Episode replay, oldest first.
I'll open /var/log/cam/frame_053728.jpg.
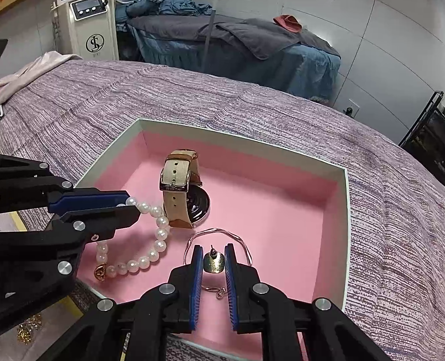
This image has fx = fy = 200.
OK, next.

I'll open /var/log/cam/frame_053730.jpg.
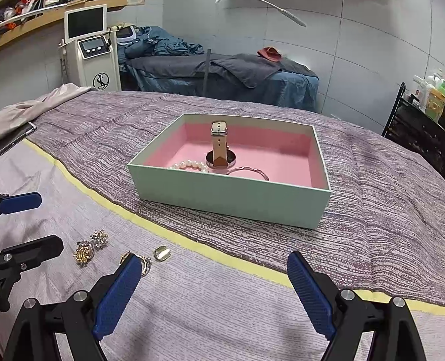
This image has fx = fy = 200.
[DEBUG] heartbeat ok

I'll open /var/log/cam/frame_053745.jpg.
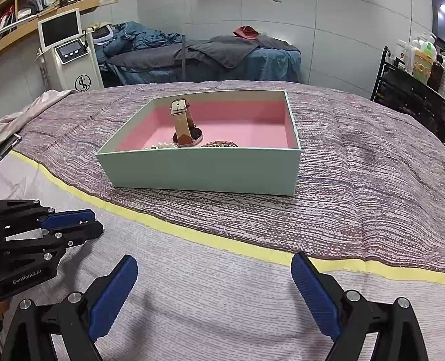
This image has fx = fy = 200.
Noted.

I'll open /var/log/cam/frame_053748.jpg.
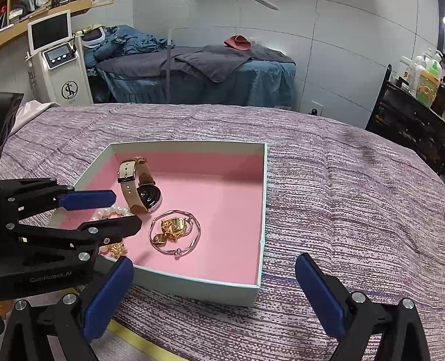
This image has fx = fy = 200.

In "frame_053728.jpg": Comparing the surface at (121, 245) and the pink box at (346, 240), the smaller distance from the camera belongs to the pink box at (346, 240).
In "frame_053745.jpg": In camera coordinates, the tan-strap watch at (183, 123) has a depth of 9in.
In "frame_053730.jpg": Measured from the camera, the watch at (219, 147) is 10in away.
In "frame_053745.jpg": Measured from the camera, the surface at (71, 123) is 14in away.
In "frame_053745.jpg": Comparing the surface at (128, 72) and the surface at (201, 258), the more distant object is the surface at (128, 72).
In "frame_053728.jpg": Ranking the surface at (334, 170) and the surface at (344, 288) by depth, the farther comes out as the surface at (334, 170).
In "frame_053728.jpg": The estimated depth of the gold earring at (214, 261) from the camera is 5in.
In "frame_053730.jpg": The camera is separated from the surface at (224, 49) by 64in.
